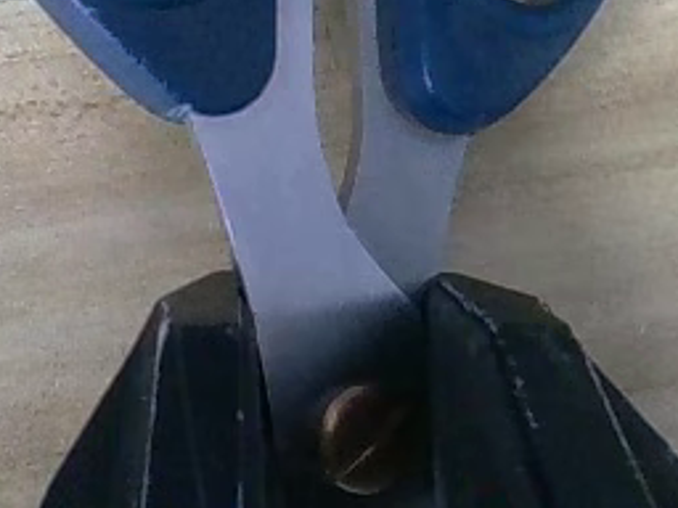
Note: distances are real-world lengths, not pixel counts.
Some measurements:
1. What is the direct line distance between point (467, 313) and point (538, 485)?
2.1 cm
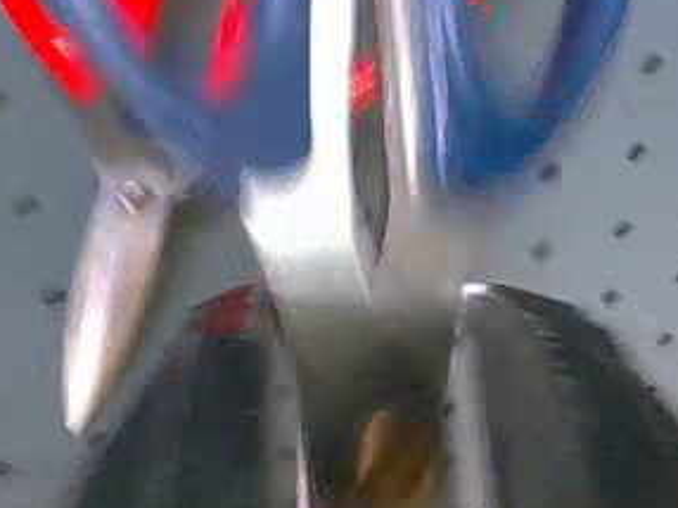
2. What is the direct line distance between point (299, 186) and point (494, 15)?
11.7 cm
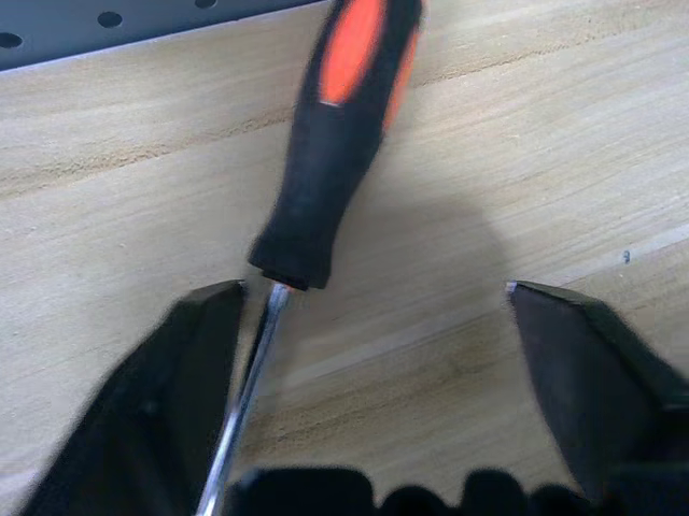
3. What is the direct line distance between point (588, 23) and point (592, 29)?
0.3 cm
